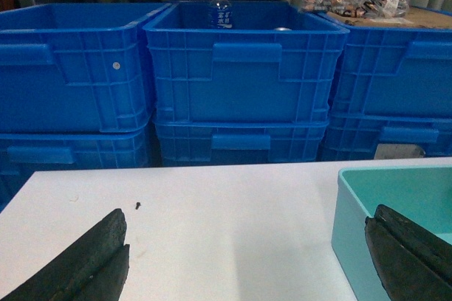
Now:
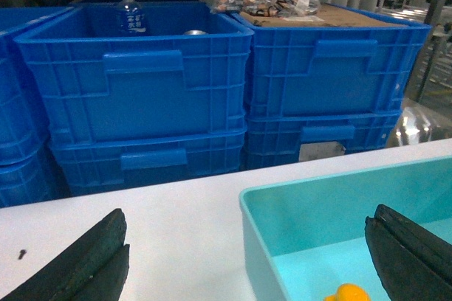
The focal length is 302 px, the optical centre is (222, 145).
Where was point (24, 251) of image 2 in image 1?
[139, 204]
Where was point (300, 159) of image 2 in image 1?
[375, 158]
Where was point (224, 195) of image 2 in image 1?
[306, 180]
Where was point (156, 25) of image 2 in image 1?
[242, 22]
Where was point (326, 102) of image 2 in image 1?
[410, 104]
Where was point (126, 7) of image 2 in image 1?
[218, 4]
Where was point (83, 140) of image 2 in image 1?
[182, 119]
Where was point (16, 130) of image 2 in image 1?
[135, 104]
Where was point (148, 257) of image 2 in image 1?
[240, 223]
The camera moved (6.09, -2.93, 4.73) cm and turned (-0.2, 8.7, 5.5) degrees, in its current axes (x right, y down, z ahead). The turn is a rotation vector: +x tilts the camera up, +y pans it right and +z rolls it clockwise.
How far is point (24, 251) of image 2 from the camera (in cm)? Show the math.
In image 1: (139, 204)
Lens distortion: small
Corrected for the turn = (139, 204) rotated by (0.2, -8.7, -5.5) degrees = (94, 216)
Disparity in x = 94 − 24 = 70 px
Pixels from centre = 94 − 222 = -128 px
Depth = (focal length × move right − pixels from centre × move ahead) ÷ disparity = (302 × 6.09 − (-128) × 4.73) ÷ 70 = (1839.18 − (-605.44)) ÷ 70 = 2444.62 ÷ 70 = 34.9 cm
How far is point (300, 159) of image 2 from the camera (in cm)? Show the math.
In image 1: (375, 158)
Lens distortion: small
Corrected for the turn = (375, 158) rotated by (0.2, -8.7, -5.5) degrees = (322, 144)
Disparity in x = 322 − 300 = 22 px
Pixels from centre = 322 − 222 = 100 px
Depth = (focal length × move right − pixels from centre × move ahead) ÷ disparity = (302 × 6.09 − 100 × 4.73) ÷ 22 = (1839.18 − 473) ÷ 22 = 1366.18 ÷ 22 = 62.1 cm
